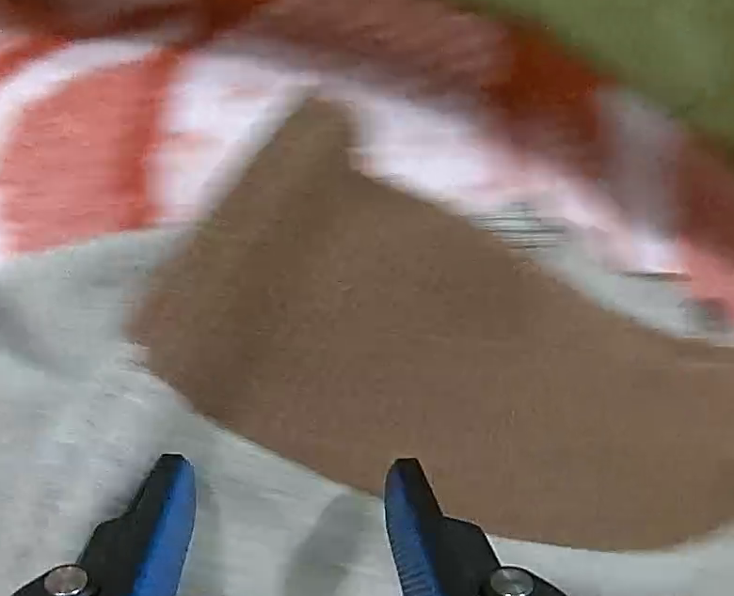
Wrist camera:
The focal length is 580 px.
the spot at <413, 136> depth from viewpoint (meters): 0.220
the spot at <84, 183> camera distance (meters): 0.156
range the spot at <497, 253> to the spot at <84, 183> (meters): 0.132
